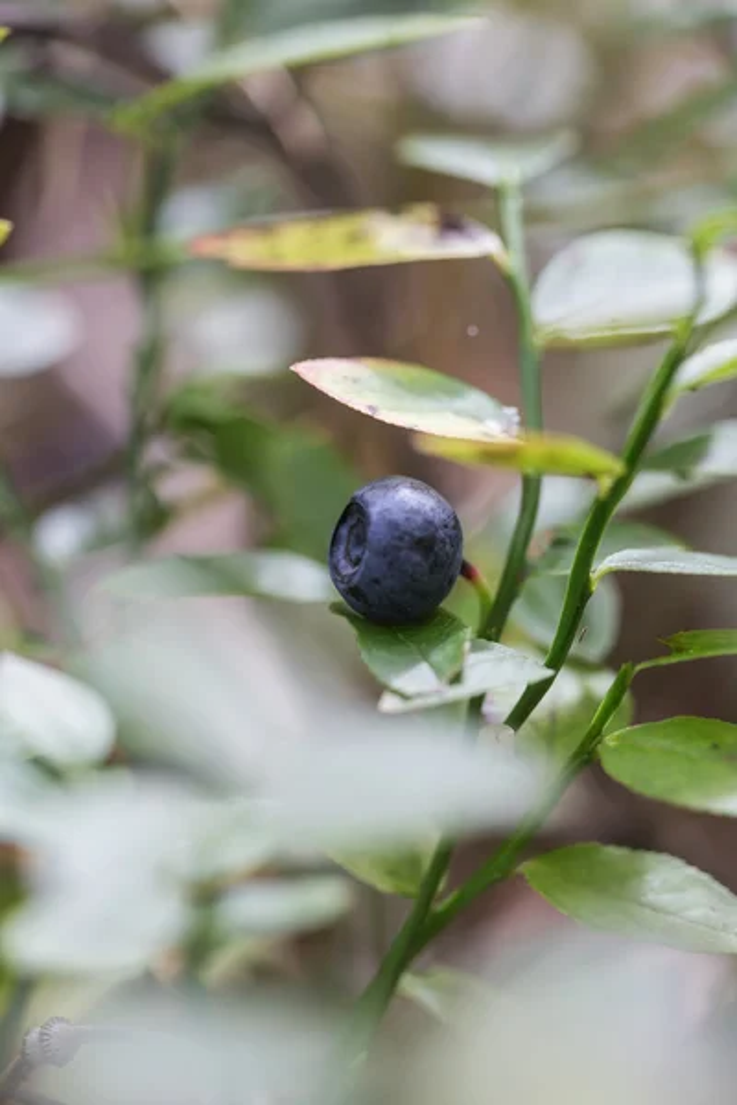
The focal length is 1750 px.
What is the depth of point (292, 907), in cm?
12.1
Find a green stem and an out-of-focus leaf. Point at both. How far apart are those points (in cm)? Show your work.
Green stem: at (529, 409), depth ~ 9.7 cm
Out-of-focus leaf: at (292, 56), depth ~ 11.6 cm
Difference in the image plane ~ 2.9 cm
Depth difference = 11.6 - 9.7 = 1.9 cm
Straight-line distance = sqrt(difference in the image plane**2 + depth difference**2) = sqrt(2.9**2 + 1.9**2) = 3.5 cm
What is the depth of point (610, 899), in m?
0.087
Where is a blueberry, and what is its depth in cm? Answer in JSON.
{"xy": [397, 551], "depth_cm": 8.6}
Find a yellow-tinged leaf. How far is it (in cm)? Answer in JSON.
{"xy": [350, 240], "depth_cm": 10.1}
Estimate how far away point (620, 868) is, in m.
0.088
